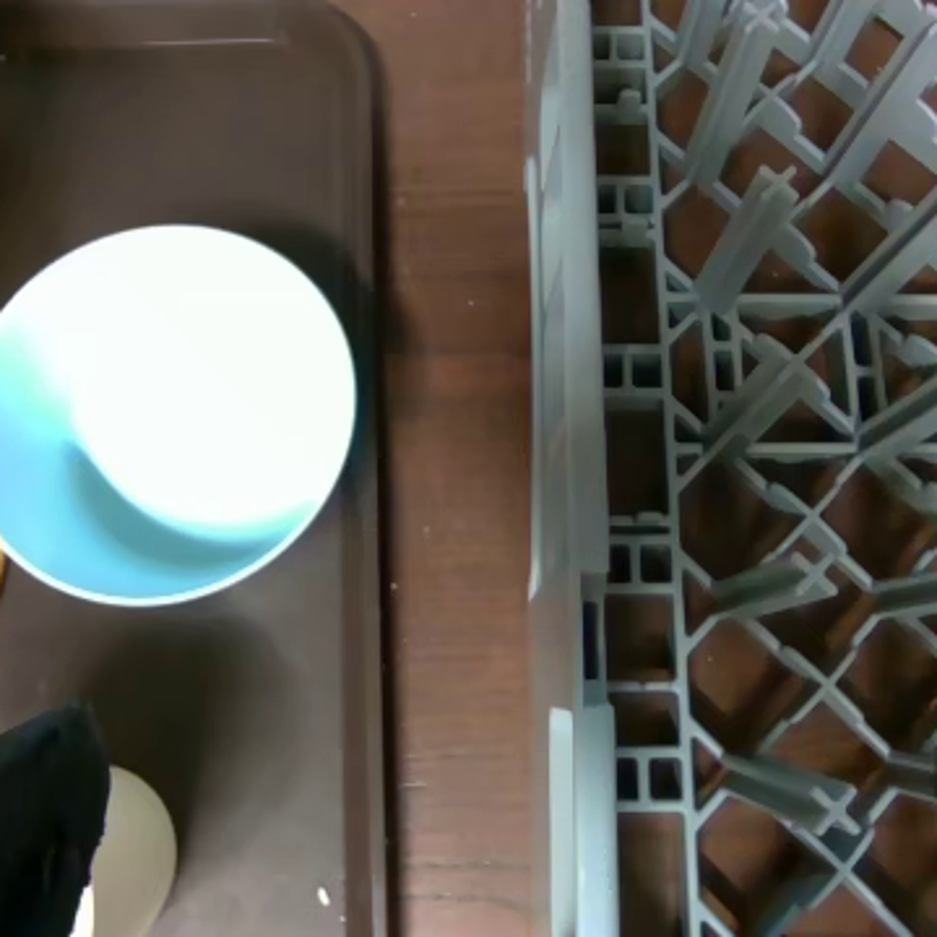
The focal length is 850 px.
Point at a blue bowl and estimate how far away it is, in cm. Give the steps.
Location: (144, 498)
Endpoints: (157, 227), (157, 602)
Span in pixels = 602 - 227 = 375 px
True span ≈ 11.6 cm
Distance from the camera = focal length * true span / span in pixels = 850 * 11.6 / 375 = 26.3 cm
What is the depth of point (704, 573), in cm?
27.4
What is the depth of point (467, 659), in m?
0.281
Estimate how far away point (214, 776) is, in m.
0.269
